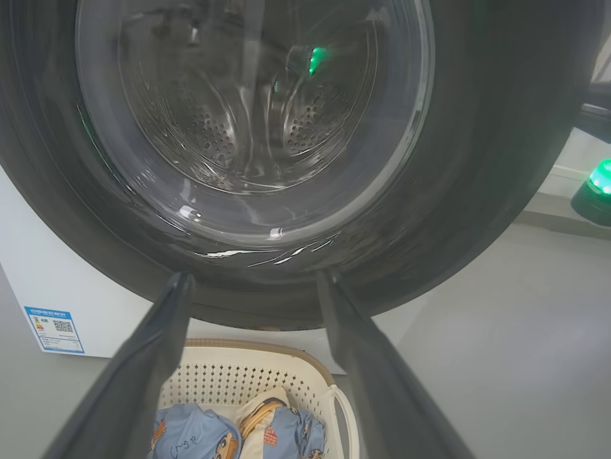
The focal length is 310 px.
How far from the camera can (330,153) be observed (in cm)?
35.3

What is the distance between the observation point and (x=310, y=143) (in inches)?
13.80

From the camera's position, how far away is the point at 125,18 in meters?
0.247

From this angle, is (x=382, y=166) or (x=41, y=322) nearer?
(x=382, y=166)

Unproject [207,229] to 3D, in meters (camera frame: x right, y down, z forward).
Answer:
(-0.115, 0.001, 0.361)

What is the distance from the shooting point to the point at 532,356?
2.481 ft

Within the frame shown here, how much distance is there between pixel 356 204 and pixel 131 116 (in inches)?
9.96

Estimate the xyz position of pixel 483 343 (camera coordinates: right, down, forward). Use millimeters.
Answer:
(393, 254, 757)

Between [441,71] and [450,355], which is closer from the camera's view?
[441,71]

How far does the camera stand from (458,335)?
757 millimetres

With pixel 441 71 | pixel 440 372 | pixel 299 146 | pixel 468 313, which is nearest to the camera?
pixel 441 71

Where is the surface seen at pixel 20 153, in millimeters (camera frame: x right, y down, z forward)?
(-261, -69, 251)

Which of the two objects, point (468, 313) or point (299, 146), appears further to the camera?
point (468, 313)

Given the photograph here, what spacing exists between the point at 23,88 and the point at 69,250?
196 mm

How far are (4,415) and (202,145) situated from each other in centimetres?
49.0

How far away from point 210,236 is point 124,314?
199mm

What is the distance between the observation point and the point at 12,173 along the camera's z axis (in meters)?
0.258

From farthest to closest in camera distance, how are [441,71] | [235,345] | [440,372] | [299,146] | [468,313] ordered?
[468,313] → [440,372] → [235,345] → [299,146] → [441,71]

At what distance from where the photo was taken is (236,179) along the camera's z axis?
0.364 m

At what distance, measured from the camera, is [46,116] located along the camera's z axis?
9.74 inches

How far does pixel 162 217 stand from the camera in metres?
0.343

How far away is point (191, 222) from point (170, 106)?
12.9cm

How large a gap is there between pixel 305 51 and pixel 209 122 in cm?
12.0
